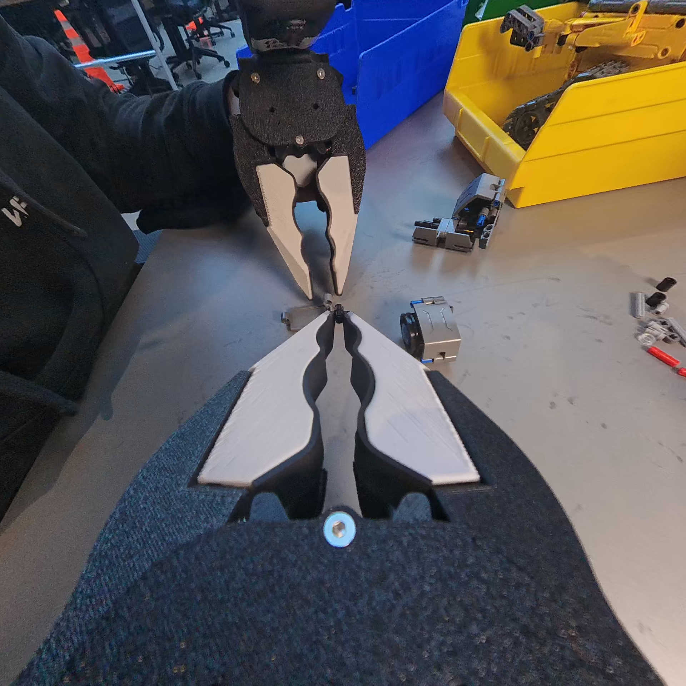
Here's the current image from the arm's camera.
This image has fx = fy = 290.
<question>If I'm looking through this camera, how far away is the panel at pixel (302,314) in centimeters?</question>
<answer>approximately 25.2 centimeters</answer>
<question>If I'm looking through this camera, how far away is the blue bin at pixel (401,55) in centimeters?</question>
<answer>approximately 35.9 centimeters</answer>
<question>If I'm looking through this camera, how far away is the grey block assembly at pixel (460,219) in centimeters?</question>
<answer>approximately 27.5 centimeters</answer>
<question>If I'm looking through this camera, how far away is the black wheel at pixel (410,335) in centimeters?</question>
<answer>approximately 19.6 centimeters</answer>
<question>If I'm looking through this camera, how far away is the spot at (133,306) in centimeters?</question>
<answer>approximately 28.7 centimeters</answer>
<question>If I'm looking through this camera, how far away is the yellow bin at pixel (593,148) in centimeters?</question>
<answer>approximately 24.7 centimeters</answer>
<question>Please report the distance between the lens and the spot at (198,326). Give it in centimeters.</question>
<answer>approximately 26.1 centimeters</answer>
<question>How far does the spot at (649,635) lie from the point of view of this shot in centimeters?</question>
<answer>approximately 12.5 centimeters</answer>
